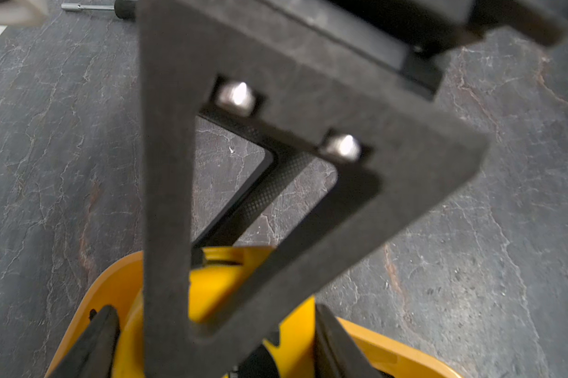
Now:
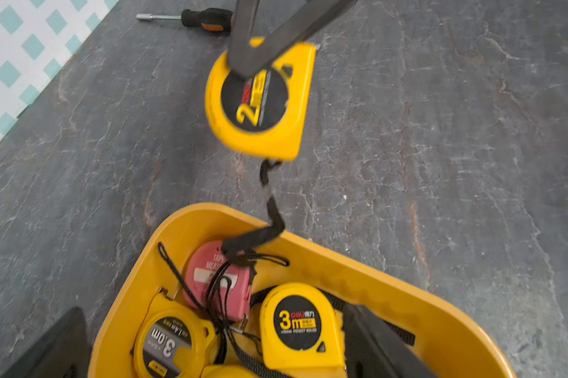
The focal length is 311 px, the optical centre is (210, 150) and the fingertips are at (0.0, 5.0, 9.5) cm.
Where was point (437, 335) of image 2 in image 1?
out of view
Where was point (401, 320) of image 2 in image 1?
[380, 363]
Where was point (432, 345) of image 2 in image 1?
out of view
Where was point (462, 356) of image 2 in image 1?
out of view
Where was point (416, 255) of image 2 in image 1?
[389, 280]
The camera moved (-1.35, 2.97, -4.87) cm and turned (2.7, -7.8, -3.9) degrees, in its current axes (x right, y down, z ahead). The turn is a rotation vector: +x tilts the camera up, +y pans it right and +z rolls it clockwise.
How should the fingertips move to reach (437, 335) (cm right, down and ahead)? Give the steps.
Same point in image 1: out of view, so can't triangulate
Depth ≈ 20.4 cm
Right of the camera ≈ 14.9 cm
Down from the camera ≈ 11.4 cm
From the fingertips = (right, down, depth) − fingertips = (14.9, 11.4, 20.4) − (0.0, 5.0, 9.5) = (14.9, 6.4, 10.9) cm
Is that point where the fingertips would close? no
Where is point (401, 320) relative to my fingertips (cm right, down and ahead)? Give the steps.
Same point in image 1: (380, 363)
Lens distortion: small
With the camera's turn undone = (380, 363) rotated by (-2.7, 7.8, 3.9) degrees = (430, 420)
Shift in y = 420 − 320 = 100 px
Pixels from centre = 420 − 150 = 270 px
Depth = (focal length × move down − pixels from centre × move ahead) / shift = (311 × 2.97 − 270 × (-4.87)) / 100 = (923.67 − (-1314.9)) / 100 = 2238.57 / 100 = 22.4 cm
Right of the camera ≈ 13.8 cm
Down from the camera ≈ 11.5 cm
From the fingertips = (right, down, depth) − fingertips = (13.8, 11.5, 22.4) − (0.0, 5.0, 9.5) = (13.8, 6.5, 12.9) cm
Is that point where the fingertips would close? no
